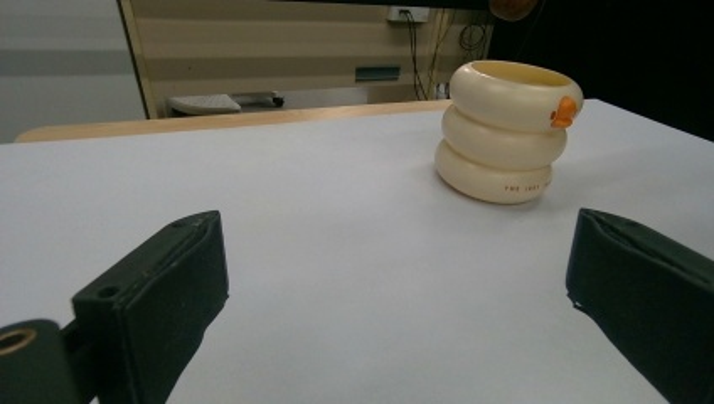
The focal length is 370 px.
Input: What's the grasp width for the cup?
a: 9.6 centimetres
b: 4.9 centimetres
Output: a
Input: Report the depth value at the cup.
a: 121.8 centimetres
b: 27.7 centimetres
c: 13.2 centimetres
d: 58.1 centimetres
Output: b
